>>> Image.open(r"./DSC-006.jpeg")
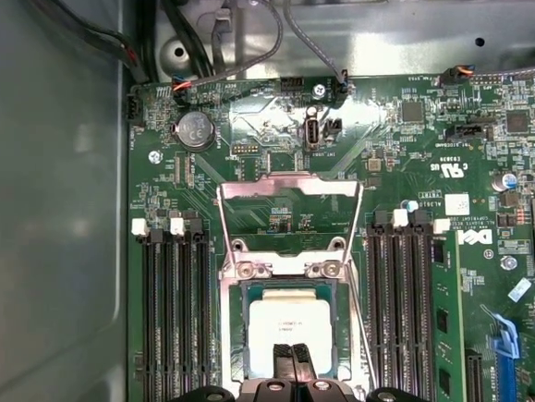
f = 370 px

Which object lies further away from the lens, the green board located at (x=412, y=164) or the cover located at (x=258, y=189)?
the green board

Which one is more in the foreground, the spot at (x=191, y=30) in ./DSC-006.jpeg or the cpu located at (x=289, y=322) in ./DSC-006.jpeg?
the cpu located at (x=289, y=322) in ./DSC-006.jpeg

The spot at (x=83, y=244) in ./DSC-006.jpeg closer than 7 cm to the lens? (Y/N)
N

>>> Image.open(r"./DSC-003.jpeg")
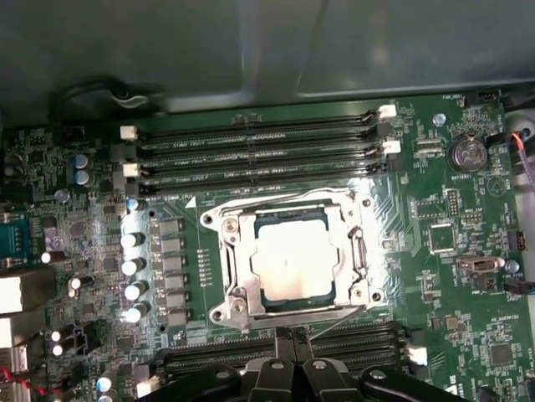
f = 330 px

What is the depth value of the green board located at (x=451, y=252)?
20.1 cm

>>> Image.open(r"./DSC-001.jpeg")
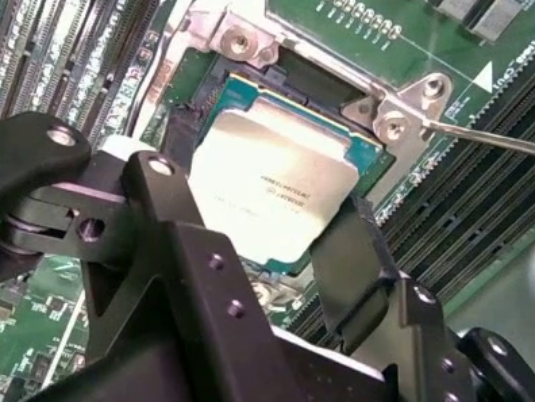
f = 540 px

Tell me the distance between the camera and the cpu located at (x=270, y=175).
14.5 cm

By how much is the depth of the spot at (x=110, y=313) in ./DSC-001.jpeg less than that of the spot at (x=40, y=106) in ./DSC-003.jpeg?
6.4 cm

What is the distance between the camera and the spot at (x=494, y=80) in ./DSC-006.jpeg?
20.7 cm

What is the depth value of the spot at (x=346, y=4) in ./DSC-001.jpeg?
13.0 cm

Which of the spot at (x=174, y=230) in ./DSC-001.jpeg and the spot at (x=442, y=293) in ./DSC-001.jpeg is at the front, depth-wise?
the spot at (x=174, y=230) in ./DSC-001.jpeg

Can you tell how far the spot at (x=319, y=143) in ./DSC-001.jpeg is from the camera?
14.0 cm

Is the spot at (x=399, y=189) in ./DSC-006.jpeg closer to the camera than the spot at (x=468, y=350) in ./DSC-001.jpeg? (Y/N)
N

